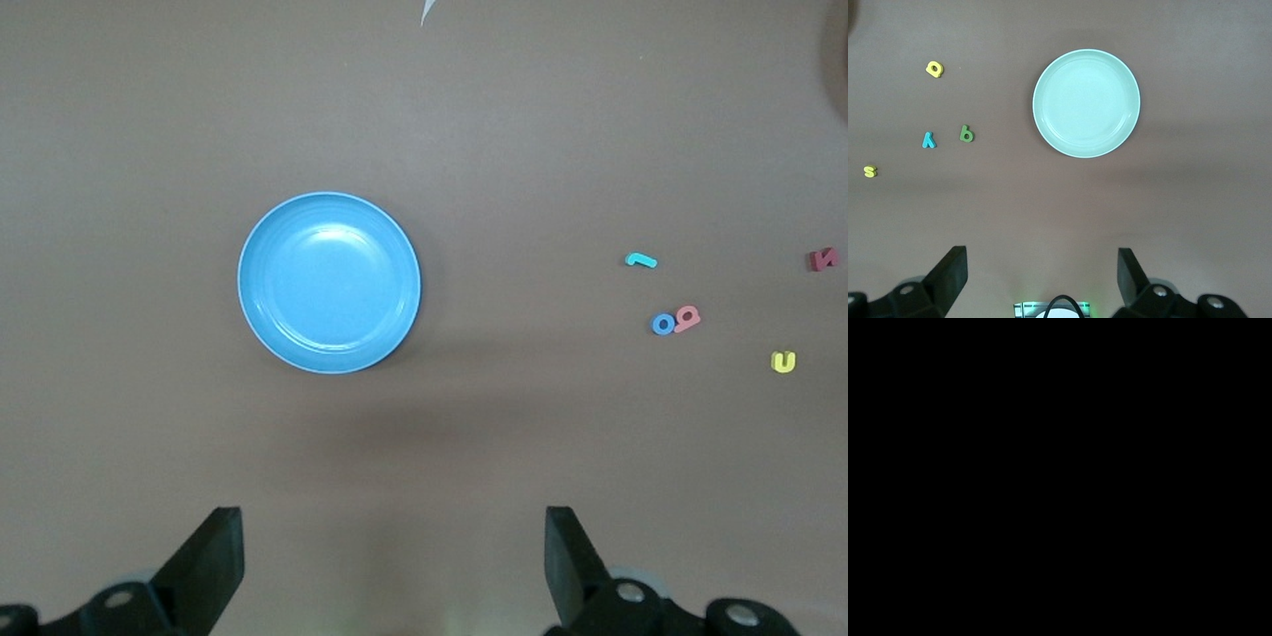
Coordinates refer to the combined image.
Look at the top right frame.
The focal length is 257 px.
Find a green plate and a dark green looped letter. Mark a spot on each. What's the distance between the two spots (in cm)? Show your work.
Green plate: at (1086, 103), depth ≈ 49.1 cm
Dark green looped letter: at (967, 134), depth ≈ 51.5 cm
Offset in the image plane ≈ 24.3 cm
Depth offset = 51.5 - 49.1 = 2.4 cm
Straight-line distance = √(offset in the image plane² + depth offset²) = √(24.3² + 2.4²) = 24.4 cm
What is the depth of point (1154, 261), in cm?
61.9
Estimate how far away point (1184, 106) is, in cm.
49.8
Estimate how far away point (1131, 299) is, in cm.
11.9
